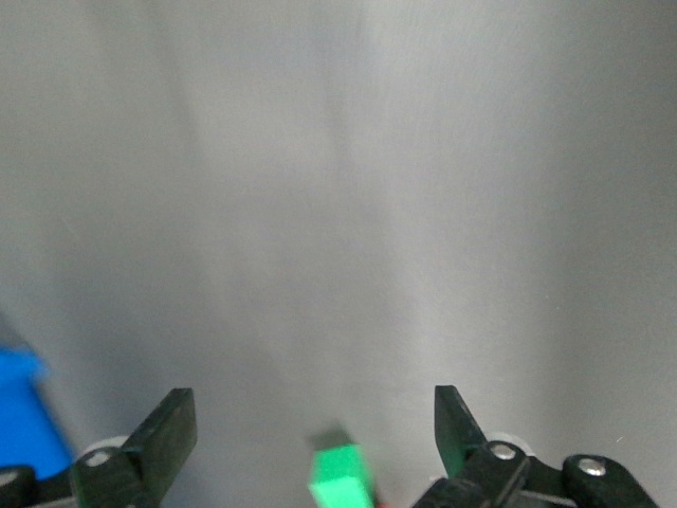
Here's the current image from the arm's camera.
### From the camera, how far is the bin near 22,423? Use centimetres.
About 32.1 centimetres.

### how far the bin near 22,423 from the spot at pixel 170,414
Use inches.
About 11.2 inches.

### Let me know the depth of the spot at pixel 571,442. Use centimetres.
About 32.4 centimetres.

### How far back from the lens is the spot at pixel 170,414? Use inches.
About 5.2 inches.

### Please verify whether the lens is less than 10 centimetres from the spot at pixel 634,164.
No.

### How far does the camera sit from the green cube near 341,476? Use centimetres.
About 30.9 centimetres.

